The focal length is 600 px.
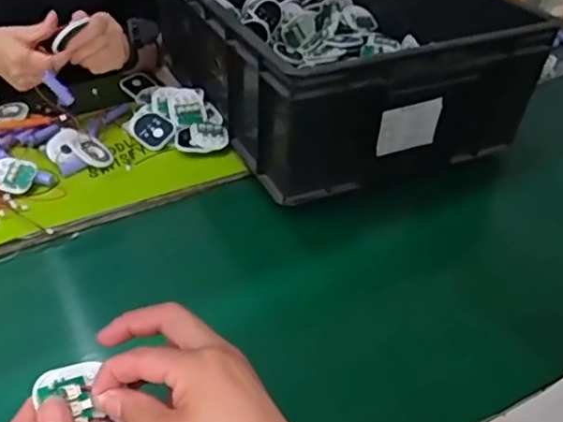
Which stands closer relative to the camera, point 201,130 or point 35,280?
point 35,280

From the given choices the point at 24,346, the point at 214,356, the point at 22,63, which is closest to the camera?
the point at 214,356

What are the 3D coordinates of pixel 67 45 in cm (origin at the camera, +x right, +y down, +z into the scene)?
(-27.6, -21.2, 76.8)

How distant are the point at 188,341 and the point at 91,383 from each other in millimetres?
67

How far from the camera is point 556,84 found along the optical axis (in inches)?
41.91

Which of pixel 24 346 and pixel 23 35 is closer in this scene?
pixel 24 346

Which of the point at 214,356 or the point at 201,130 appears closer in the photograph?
the point at 214,356

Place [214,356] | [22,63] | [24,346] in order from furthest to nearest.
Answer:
1. [22,63]
2. [24,346]
3. [214,356]

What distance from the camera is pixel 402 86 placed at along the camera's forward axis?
681 mm

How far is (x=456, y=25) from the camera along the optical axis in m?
0.91

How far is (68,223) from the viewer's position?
26.42 inches

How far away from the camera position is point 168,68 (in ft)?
3.31

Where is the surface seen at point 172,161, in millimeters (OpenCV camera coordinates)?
(-145, -64, 785)

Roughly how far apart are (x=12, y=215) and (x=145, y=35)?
0.35 meters

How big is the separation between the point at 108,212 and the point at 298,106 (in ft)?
0.83

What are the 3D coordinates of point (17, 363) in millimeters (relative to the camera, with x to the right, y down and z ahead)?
(-284, 164, 605)

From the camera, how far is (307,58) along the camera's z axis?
3.171 ft

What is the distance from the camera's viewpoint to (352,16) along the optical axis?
3.441ft

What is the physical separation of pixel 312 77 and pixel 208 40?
0.28m

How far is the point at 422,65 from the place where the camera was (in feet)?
2.23

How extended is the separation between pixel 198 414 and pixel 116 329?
93mm

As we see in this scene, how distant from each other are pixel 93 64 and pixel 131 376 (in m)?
0.57

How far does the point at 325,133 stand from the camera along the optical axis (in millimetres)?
687
